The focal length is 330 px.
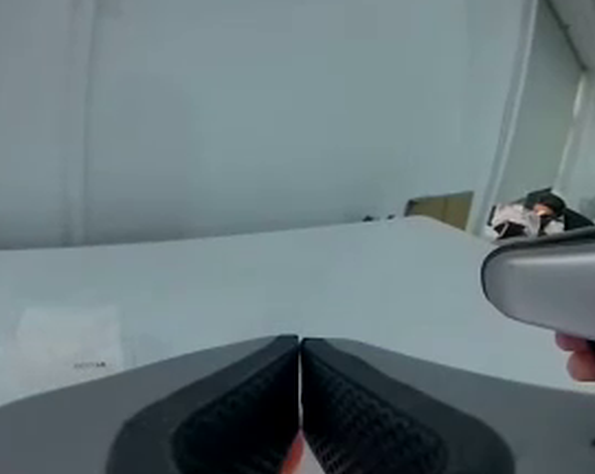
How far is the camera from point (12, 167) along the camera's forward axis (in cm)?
43.7

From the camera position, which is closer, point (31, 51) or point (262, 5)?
point (31, 51)

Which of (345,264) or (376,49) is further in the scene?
(376,49)

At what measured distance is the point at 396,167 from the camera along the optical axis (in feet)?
3.454

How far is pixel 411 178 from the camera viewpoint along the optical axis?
1.141 metres

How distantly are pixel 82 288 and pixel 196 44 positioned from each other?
455mm

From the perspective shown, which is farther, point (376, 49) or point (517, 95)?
point (517, 95)

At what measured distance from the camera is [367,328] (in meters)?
0.447

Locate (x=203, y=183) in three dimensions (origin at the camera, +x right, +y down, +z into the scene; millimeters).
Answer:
(-196, -108, 663)

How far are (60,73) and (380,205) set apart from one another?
943 mm

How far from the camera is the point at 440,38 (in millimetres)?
935

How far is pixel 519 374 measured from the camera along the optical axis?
0.382 metres

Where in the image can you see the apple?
(293, 455)

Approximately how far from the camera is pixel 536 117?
2.363 metres

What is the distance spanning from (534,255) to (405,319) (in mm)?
402

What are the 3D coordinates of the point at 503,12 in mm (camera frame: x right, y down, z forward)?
(975, -1005, 1160)

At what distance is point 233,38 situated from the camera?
0.560 m

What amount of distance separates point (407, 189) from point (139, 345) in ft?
3.349
